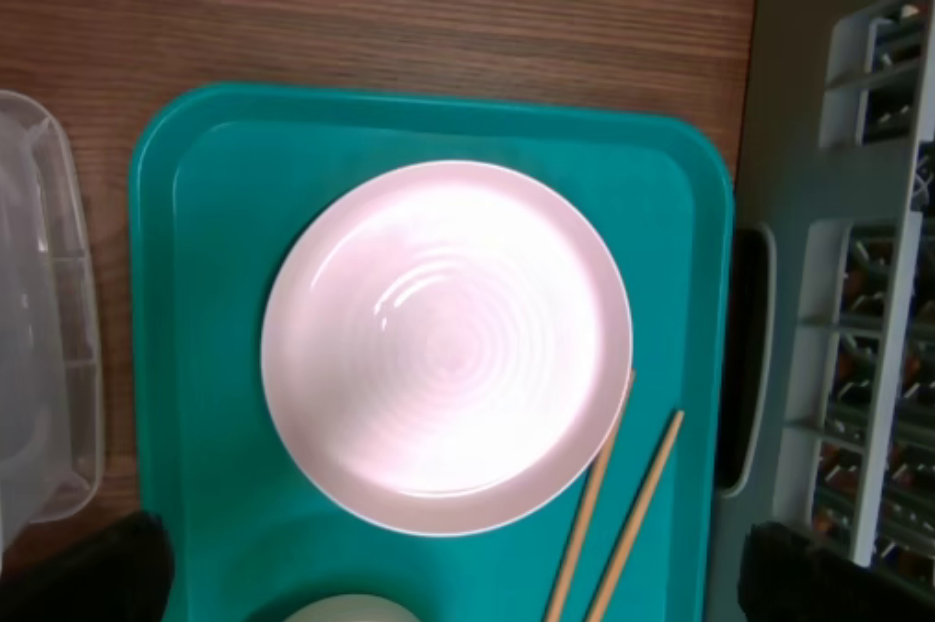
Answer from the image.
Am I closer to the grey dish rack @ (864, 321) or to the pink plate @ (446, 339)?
The pink plate
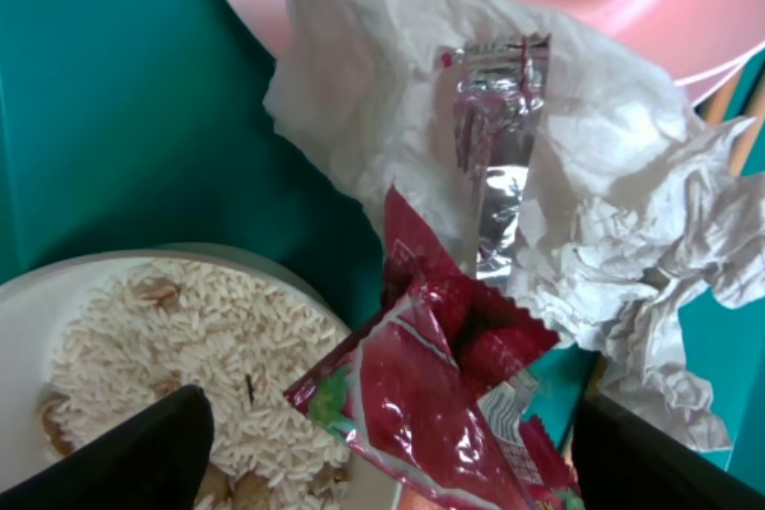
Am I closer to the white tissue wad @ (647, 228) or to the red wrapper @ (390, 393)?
The red wrapper
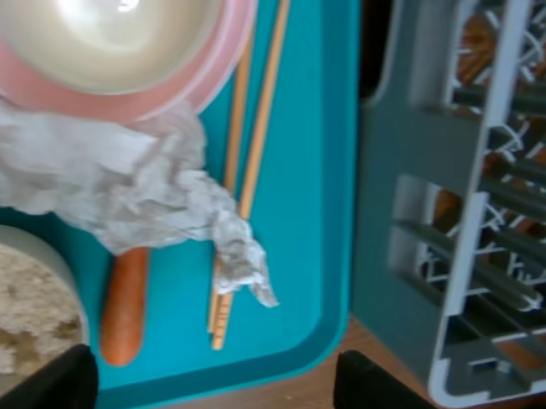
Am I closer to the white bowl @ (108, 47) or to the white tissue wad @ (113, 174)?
The white tissue wad
